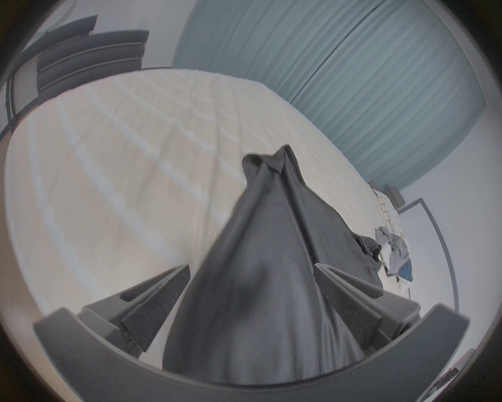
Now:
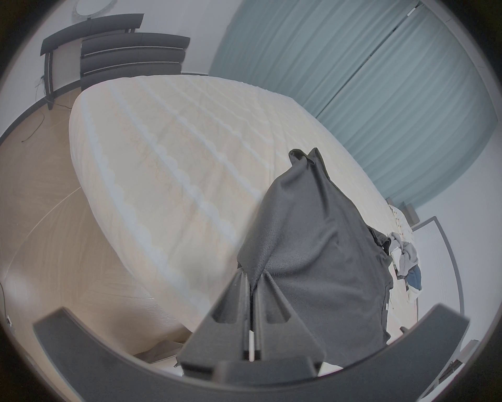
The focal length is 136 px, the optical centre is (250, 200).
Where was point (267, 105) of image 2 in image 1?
[223, 93]
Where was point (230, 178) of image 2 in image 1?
[130, 239]
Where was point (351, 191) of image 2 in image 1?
[333, 191]
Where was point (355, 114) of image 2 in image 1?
[333, 96]
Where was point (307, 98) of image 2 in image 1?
[279, 82]
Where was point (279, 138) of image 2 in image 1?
[229, 139]
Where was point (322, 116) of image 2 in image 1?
[297, 100]
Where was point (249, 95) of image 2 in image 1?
[199, 84]
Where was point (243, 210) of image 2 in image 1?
hidden
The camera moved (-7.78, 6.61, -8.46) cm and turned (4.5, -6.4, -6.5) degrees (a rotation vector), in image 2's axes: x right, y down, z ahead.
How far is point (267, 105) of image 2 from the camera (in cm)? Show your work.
Same point in image 1: (223, 93)
Lens distortion: too large to triangulate
Depth by eye: about 49.2 cm
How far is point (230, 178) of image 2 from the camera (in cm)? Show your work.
Same point in image 1: (130, 239)
Lens distortion: too large to triangulate
Depth by eye: about 19.6 cm
